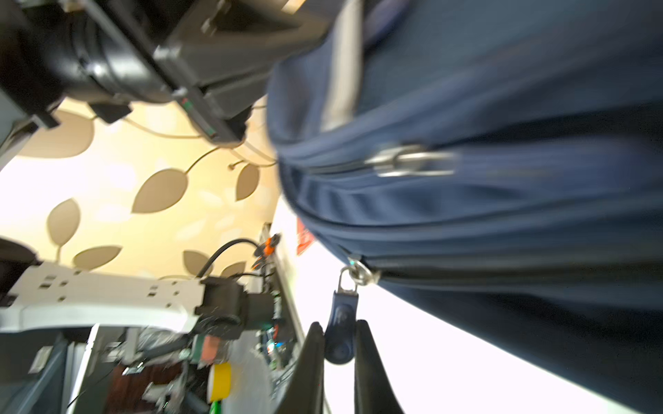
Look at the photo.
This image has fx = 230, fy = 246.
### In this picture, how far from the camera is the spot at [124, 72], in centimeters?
About 14.2 cm.

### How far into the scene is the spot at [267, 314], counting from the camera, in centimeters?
About 43.1 cm.

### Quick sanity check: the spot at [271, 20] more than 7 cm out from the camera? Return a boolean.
True

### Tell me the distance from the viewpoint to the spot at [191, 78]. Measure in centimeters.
About 13.0 cm.

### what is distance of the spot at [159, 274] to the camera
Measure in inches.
About 25.5 in.

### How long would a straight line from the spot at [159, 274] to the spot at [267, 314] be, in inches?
About 16.9 in.

